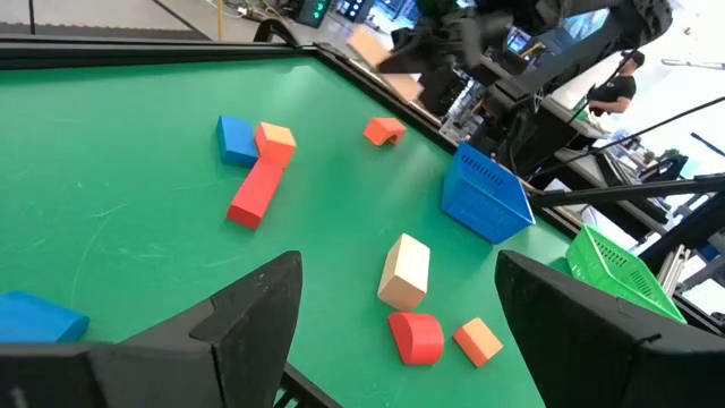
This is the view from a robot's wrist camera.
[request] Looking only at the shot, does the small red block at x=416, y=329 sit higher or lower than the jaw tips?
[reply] Lower
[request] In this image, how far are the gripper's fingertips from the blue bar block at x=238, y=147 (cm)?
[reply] 26.4 cm
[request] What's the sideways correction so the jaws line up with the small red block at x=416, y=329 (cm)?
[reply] 2.6 cm right
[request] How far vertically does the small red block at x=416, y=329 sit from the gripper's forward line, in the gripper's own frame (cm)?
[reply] 11.6 cm down
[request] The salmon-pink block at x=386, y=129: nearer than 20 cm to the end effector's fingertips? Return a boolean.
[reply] False
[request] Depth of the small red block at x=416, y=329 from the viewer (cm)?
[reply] 26.2 cm
